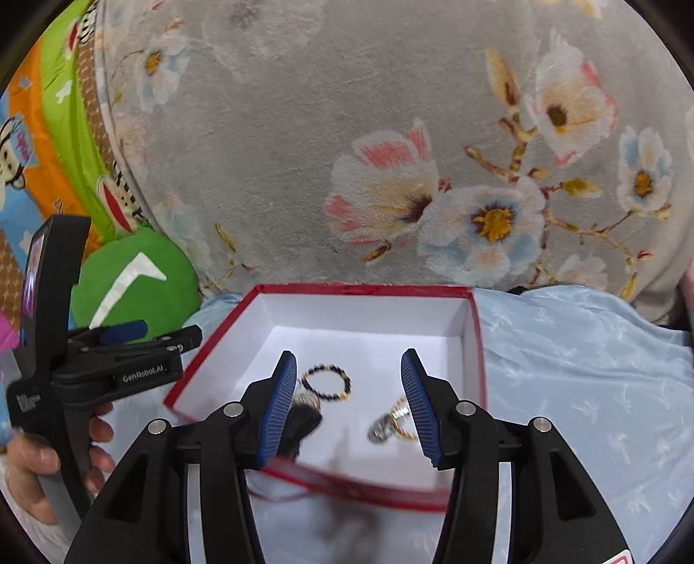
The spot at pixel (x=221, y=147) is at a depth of 35.6 cm.
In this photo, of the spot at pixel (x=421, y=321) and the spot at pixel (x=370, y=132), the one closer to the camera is the spot at pixel (x=370, y=132).
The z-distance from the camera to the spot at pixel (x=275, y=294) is 41.5 cm.
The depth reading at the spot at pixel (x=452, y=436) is 6.7 cm.
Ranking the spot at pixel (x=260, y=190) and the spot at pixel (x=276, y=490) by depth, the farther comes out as the spot at pixel (x=260, y=190).
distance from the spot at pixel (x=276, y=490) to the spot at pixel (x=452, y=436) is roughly 25.7 cm
